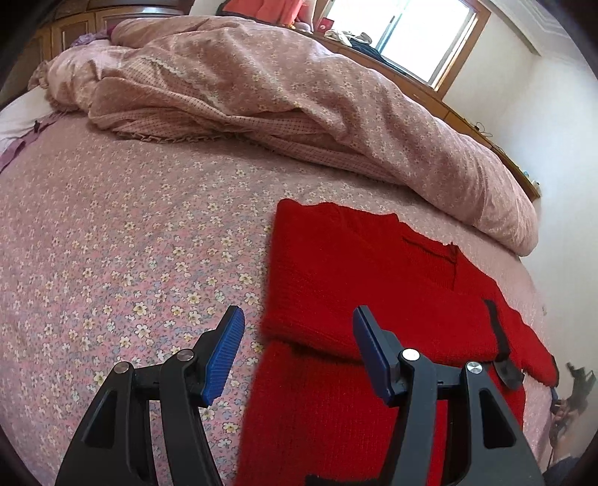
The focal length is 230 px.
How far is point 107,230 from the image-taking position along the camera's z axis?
17.4cm

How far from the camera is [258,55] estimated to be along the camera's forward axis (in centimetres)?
25.6

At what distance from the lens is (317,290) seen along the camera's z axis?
193 mm

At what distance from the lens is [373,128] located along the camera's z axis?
295 mm

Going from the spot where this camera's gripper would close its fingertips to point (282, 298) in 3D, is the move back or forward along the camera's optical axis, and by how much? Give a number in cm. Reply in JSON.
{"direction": "forward", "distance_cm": 4.7}

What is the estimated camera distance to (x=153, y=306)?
0.155 metres

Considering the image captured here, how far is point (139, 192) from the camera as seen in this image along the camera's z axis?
0.216 meters

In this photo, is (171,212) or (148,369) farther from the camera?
(171,212)

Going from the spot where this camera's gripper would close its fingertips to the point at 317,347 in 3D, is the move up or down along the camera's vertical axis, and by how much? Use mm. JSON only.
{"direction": "down", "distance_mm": 39}

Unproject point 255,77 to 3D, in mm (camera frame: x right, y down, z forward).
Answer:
(-59, -237, 243)

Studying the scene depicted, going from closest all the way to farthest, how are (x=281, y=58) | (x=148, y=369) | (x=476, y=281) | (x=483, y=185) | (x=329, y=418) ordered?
1. (x=148, y=369)
2. (x=329, y=418)
3. (x=281, y=58)
4. (x=476, y=281)
5. (x=483, y=185)

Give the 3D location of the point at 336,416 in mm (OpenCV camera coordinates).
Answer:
(28, 124, 138)

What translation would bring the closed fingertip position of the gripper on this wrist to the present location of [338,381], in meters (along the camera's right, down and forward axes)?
(0.031, 0.068, 0.027)

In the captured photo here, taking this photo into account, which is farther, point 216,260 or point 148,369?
point 216,260

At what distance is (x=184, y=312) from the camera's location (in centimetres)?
16.3

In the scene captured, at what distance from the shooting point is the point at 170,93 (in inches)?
9.18

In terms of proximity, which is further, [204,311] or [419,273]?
[419,273]

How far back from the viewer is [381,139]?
30.6 centimetres

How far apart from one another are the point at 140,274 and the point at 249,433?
6.06 inches

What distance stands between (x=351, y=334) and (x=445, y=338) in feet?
0.413

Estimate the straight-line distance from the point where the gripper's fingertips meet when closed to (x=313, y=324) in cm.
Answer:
4.3

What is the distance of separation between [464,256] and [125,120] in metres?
0.632

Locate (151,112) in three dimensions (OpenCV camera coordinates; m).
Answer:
(-0.232, -0.217, 0.255)

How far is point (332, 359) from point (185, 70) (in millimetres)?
418

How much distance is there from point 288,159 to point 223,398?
0.329 m

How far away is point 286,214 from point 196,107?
206mm

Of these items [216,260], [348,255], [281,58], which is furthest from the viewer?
[281,58]
